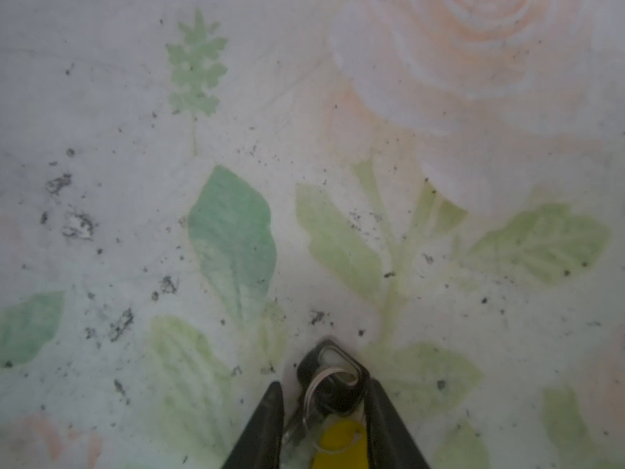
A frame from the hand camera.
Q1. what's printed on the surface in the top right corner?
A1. a pale pink flower

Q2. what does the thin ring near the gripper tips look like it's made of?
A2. It looks like it's made of metal.

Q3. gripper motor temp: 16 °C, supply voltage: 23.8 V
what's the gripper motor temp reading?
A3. 16 °C

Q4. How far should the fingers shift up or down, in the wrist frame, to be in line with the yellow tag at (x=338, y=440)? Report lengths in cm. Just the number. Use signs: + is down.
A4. +1.7

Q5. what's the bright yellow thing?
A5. a tag, partly hidden

